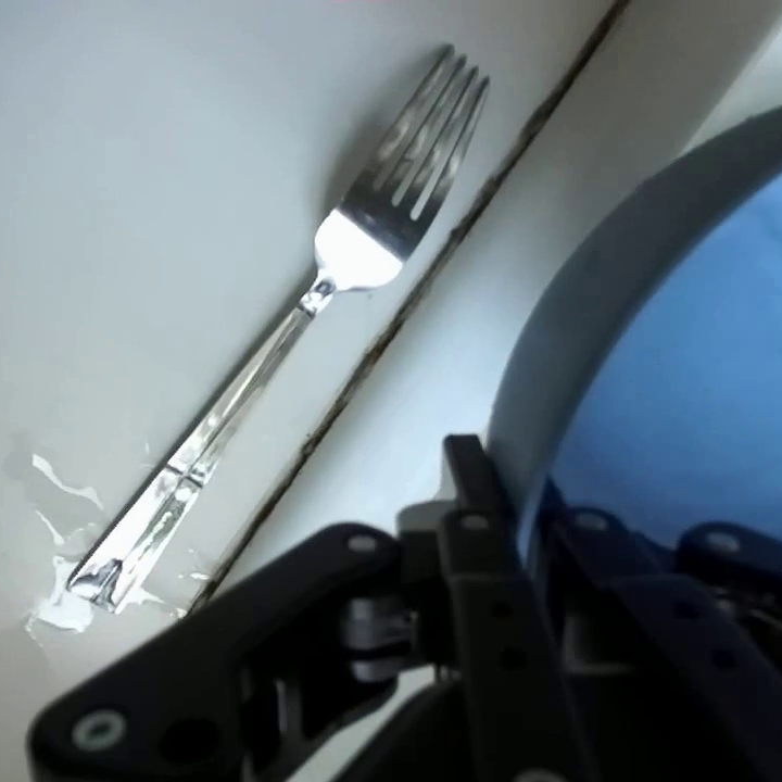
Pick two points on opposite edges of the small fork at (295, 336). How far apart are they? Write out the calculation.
Actual span ≈ 20.1 cm
Opposite edges: (105, 605), (481, 76)
Span in the image = √((481 − 105)² + (605 − 76)²) = 649 px
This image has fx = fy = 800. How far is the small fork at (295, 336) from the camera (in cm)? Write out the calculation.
Depth = focal length × actual span ÷ span in the image = 800 × 20.1 ÷ 649 = 24.8 cm
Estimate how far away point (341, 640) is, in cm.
11.7
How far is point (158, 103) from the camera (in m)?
0.212
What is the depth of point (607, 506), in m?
0.179
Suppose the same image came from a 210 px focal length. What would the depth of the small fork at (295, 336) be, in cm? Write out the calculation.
Depth = focal length × actual span ÷ span in the image = 210 × 20.1 ÷ 649 = 6.5 cm
